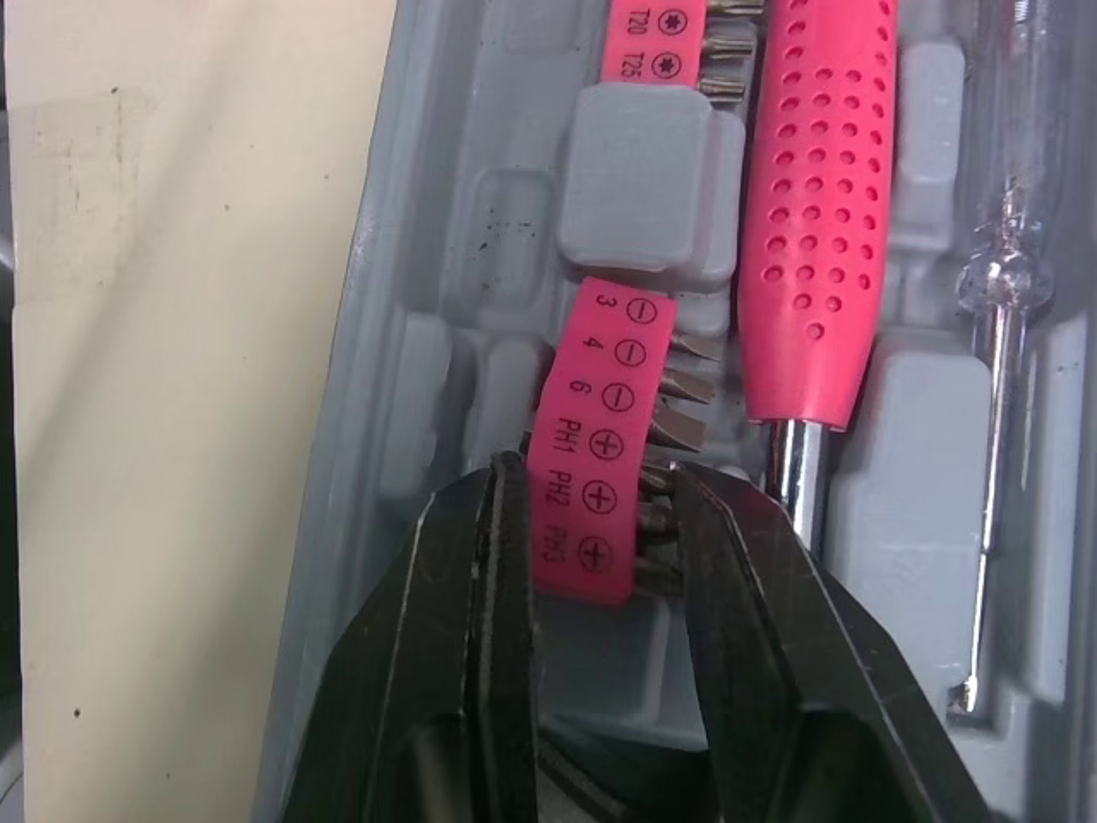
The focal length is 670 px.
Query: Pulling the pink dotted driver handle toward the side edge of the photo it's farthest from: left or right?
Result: left
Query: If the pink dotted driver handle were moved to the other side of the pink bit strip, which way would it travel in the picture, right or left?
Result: left
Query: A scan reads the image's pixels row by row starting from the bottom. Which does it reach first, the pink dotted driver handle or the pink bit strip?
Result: the pink bit strip
